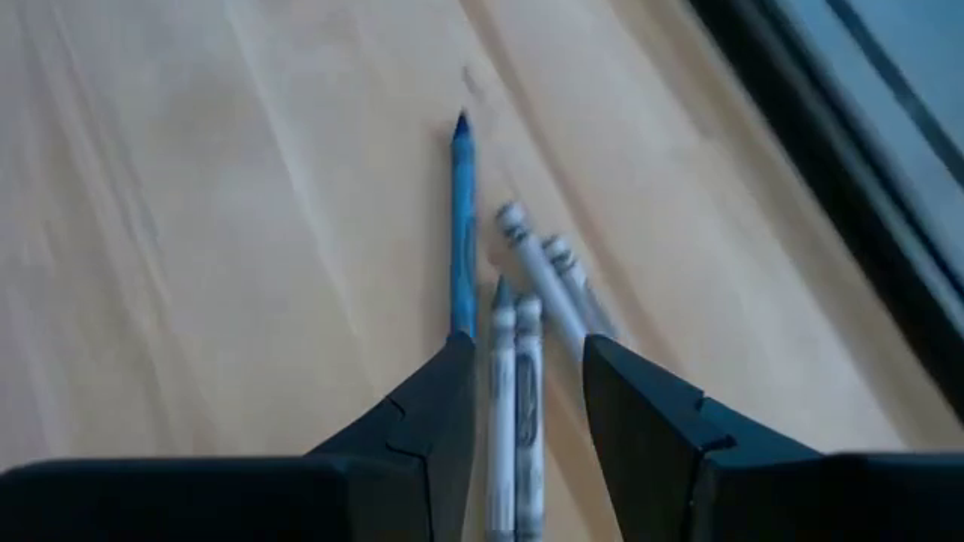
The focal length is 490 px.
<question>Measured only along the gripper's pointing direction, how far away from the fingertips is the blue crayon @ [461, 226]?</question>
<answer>2.7 in</answer>
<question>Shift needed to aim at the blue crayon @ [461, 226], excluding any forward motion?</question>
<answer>0.8 in to the left, 0.4 in up</answer>
